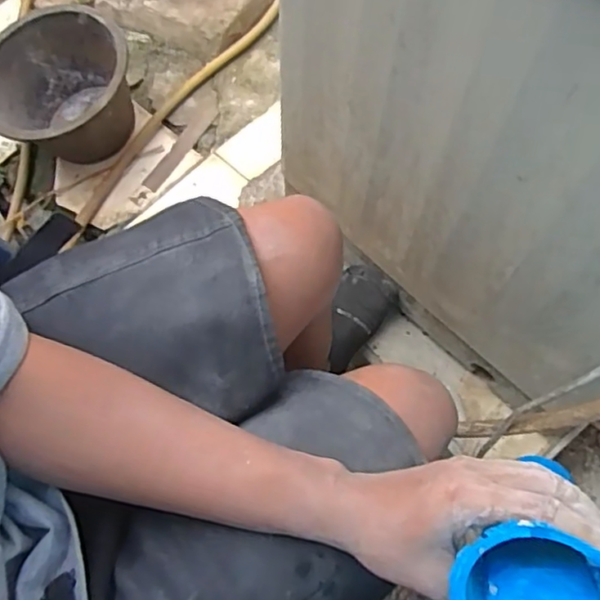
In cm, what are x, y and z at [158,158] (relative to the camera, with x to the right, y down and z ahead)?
(-27.2, -27.0, 119.6)

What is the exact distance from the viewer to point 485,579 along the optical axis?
37.9cm

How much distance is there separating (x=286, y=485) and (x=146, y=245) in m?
0.200

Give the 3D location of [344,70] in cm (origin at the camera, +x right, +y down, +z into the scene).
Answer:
(4.3, -22.2, 60.2)

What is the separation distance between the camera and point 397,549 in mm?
366

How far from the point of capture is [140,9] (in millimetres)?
1257

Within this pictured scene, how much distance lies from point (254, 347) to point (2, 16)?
127.7 cm

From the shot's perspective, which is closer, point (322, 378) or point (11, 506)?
point (11, 506)

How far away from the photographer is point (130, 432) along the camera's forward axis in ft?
1.239

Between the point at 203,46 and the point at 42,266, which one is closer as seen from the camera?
the point at 42,266

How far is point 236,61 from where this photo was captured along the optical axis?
1.268 meters

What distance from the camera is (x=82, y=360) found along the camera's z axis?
0.395m

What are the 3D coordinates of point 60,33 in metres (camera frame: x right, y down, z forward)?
(-0.437, -0.485, 1.130)

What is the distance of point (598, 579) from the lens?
363 millimetres

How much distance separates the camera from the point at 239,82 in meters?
1.254

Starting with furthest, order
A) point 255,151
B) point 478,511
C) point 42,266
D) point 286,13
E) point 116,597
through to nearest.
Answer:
point 255,151 → point 286,13 → point 42,266 → point 116,597 → point 478,511

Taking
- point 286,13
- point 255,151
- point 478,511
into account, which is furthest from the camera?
point 255,151

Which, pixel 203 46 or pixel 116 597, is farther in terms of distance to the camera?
pixel 203 46

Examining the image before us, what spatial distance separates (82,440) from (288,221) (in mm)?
209

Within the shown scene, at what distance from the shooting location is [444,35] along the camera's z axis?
1.556ft

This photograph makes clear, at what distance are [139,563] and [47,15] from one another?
40.50 inches

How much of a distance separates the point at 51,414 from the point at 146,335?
0.279 ft

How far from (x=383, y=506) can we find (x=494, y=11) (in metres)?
0.332
